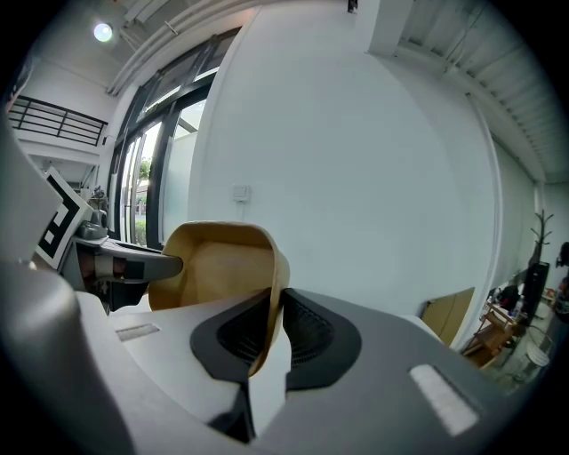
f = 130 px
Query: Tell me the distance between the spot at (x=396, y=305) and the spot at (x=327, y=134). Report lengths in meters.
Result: 0.905 meters
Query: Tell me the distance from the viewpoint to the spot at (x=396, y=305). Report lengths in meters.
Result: 0.498 meters
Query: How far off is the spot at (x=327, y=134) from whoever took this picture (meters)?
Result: 0.544 meters
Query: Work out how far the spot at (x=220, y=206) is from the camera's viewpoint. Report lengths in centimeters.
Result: 66.7 centimeters
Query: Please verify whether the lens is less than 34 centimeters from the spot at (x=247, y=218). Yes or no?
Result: no
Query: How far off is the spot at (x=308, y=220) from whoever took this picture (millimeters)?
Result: 583 millimeters
